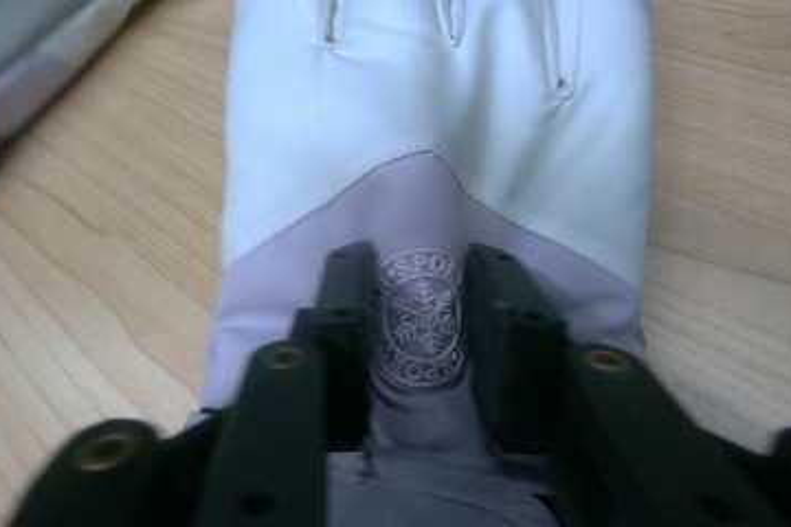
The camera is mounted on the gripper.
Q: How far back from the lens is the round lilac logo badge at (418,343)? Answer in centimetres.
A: Its depth is about 8.6 cm.
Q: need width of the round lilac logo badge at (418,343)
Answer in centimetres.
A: Something like 1.5 cm.
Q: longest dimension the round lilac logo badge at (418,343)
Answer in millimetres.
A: About 26 mm.
